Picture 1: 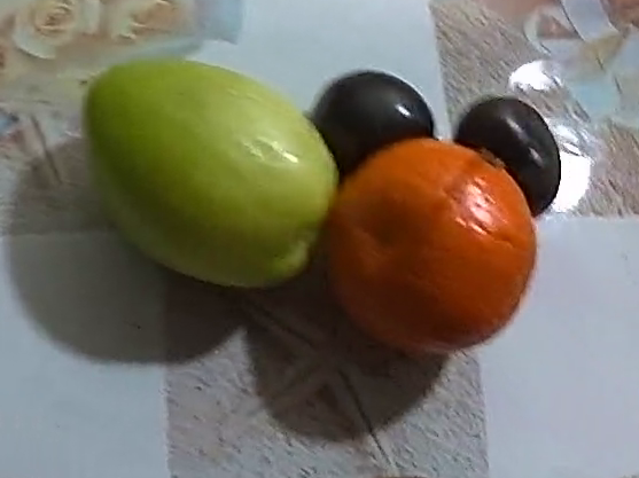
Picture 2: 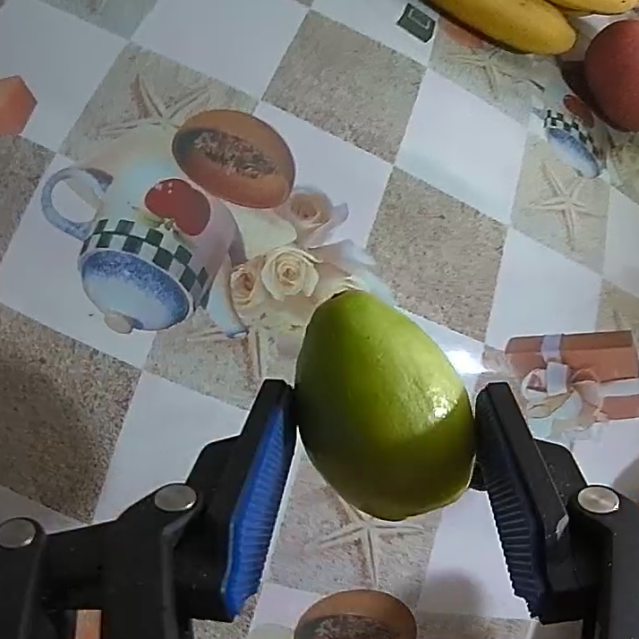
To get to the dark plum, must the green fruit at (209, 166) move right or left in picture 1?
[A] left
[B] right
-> B
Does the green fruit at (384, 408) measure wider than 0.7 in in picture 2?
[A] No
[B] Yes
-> B
